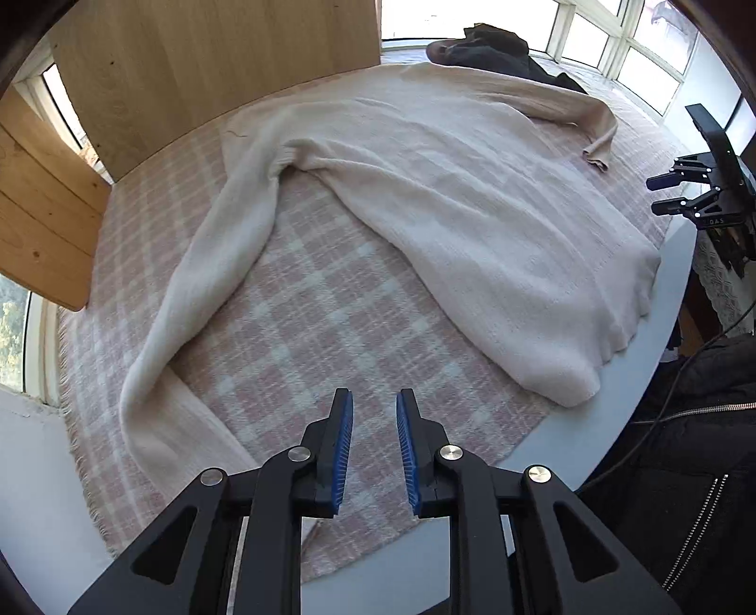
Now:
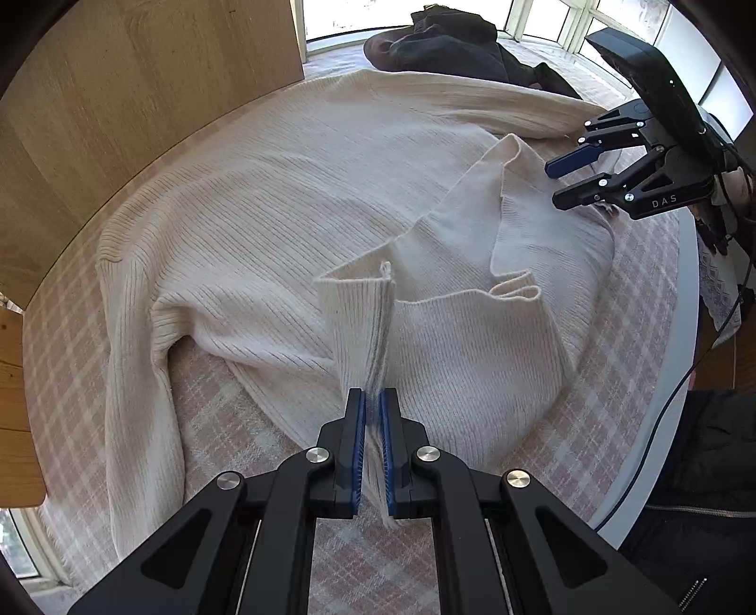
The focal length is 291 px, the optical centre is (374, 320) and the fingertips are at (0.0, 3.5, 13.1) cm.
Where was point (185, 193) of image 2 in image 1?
[300, 108]
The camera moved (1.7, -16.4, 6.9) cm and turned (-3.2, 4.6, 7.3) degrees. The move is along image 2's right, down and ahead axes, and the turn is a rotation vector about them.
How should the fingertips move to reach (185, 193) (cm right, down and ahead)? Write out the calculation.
In image 1: (300, 108)
Lens distortion: too large to triangulate
Depth ≈ 20.8 cm
Right of the camera ≈ -17.5 cm
Down from the camera ≈ -11.8 cm
Offset = (right, down, depth) − fingertips = (-17.5, -11.8, 20.8) − (0.0, 3.5, 13.1) = (-17.5, -15.3, 7.7) cm
Between the fingers? no
